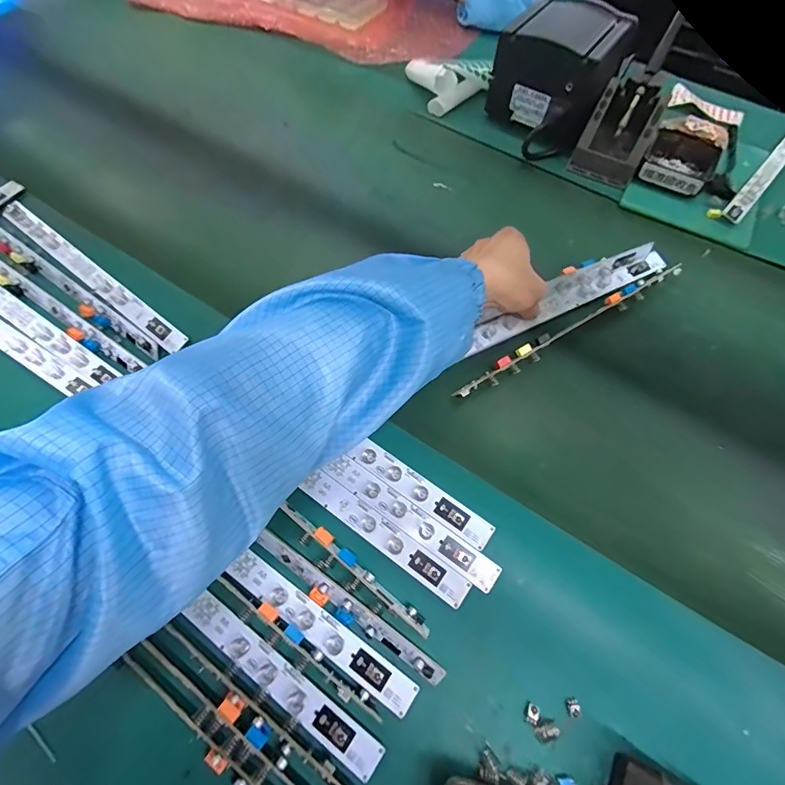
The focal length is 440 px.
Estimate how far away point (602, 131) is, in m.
0.511
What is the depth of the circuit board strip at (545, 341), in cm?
43.3
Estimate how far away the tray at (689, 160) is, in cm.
54.0
